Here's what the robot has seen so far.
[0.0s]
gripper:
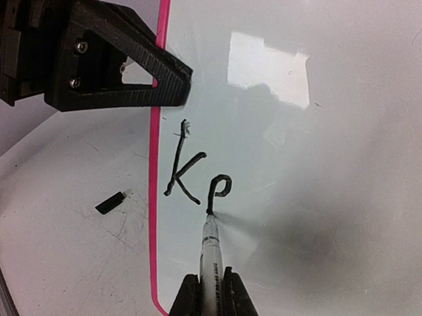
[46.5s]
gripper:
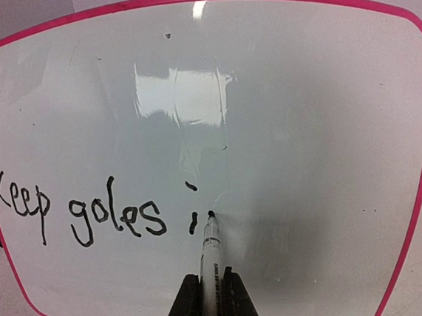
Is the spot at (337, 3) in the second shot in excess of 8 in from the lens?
No
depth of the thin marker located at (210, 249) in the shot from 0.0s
Approximately 4.4 in.
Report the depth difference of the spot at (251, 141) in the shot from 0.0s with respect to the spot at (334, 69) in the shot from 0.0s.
1.0 in behind.
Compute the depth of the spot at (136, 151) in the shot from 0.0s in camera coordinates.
The depth is 15.6 in.
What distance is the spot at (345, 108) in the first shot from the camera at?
That's 3.7 in.
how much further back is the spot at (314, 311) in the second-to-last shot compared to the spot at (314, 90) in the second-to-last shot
Estimated 1.5 in.
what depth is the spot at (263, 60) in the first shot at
The depth is 4.1 in.
